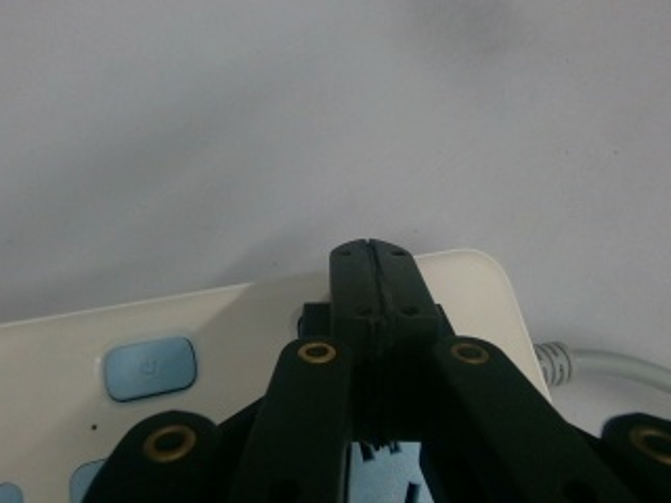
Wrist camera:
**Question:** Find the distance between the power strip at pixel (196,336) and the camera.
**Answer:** It's about 3.9in away.

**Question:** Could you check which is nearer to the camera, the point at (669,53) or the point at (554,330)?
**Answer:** The point at (554,330), I think.

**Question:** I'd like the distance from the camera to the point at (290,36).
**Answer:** The camera is 6.7in from the point at (290,36).

